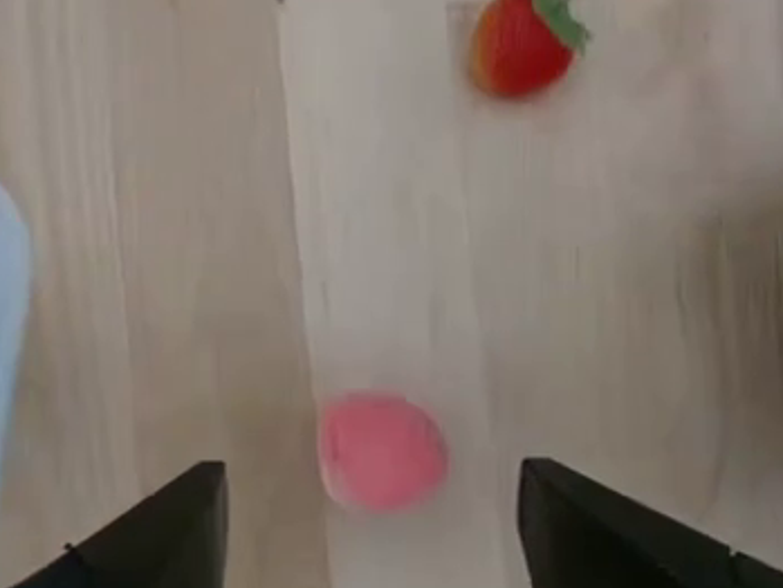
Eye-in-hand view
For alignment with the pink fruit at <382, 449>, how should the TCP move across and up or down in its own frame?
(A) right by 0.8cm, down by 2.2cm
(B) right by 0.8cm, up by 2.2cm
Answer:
(A) right by 0.8cm, down by 2.2cm
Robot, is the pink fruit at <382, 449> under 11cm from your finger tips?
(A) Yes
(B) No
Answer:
(A) Yes
